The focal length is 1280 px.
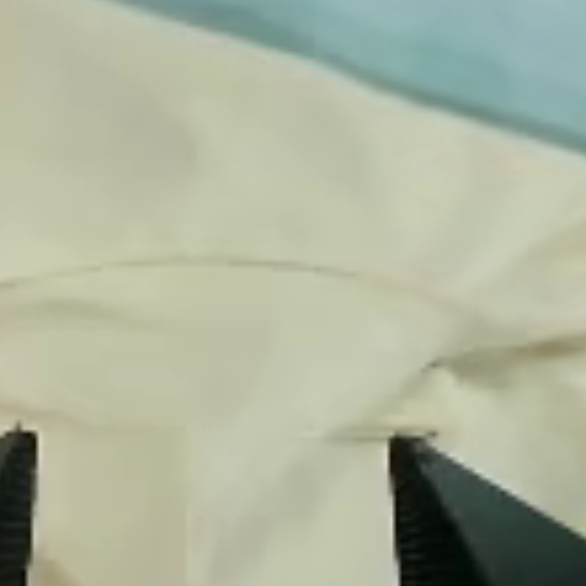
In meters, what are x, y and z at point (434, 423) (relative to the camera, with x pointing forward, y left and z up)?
(0.385, -0.042, -0.039)

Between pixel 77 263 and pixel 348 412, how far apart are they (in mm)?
95

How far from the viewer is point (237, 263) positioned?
344 millimetres

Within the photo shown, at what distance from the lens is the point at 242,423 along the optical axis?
0.345 meters

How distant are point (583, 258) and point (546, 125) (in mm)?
46

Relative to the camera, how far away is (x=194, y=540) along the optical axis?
0.336m

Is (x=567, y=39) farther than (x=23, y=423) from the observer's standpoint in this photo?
Yes

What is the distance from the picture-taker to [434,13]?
386 mm

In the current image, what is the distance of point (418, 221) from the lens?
383 millimetres

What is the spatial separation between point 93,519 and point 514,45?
200mm

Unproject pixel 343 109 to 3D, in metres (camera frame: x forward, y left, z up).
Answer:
(0.368, -0.014, 0.053)

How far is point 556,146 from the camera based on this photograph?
419 millimetres

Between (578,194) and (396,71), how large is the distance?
0.085 meters

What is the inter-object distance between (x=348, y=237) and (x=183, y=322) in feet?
0.198

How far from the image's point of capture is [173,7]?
0.333 meters

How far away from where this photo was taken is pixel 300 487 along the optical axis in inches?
14.02

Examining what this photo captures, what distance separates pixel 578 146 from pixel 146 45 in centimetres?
16.3

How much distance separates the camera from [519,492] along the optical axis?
0.406m

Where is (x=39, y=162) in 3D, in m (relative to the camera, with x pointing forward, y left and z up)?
(0.310, 0.062, 0.032)
